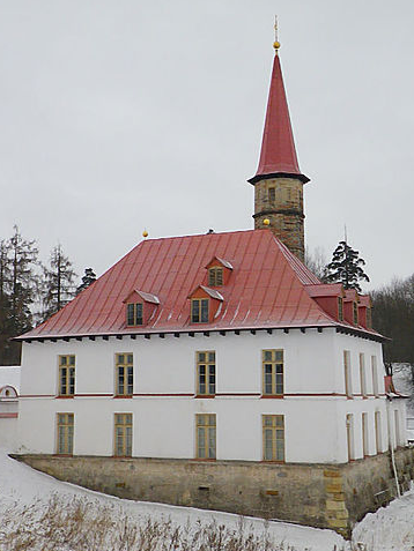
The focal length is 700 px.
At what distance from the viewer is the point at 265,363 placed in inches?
958

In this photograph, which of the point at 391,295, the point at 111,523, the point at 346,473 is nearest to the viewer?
the point at 111,523

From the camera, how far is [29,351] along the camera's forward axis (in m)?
28.3

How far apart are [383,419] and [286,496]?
8.33 metres

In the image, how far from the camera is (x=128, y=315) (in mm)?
26696

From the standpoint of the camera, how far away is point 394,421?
3201 centimetres

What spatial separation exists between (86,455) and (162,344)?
200 inches

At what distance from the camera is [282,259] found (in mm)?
26430

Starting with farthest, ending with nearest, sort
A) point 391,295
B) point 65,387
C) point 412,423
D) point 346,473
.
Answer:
point 391,295, point 412,423, point 65,387, point 346,473

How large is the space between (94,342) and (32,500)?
6.58 meters

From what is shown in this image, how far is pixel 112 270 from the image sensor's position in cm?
2974

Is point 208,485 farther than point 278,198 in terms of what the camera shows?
No

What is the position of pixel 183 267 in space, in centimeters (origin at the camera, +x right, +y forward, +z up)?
(-95, 2830, 32)

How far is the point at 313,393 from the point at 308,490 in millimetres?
3102

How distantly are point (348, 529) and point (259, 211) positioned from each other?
14.8m

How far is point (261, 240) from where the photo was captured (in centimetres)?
2759

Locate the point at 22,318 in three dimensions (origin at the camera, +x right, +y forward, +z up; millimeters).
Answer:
(-13722, 52318, -3193)

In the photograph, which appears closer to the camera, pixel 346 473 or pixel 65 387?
pixel 346 473

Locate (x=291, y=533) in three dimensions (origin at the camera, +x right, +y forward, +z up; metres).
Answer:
(2.57, 21.22, -7.79)

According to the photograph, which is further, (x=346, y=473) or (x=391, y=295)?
(x=391, y=295)

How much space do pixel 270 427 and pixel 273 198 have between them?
11.6 meters

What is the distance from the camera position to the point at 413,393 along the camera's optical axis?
2114 inches

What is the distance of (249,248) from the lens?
90.0 ft
